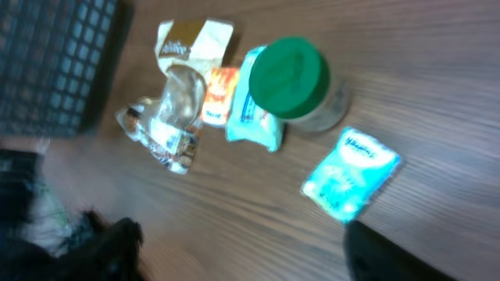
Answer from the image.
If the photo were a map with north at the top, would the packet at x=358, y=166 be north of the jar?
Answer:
No.
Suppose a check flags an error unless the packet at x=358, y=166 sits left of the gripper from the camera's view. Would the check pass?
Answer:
No.
